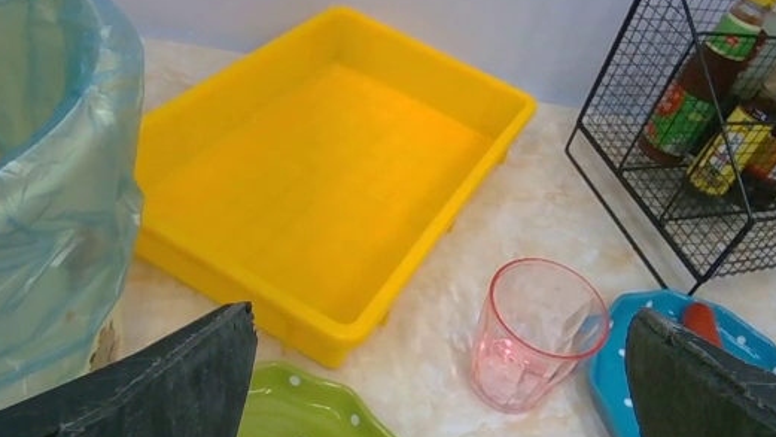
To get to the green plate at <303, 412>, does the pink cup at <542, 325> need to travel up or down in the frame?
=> down
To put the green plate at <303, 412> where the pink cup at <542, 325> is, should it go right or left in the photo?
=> right
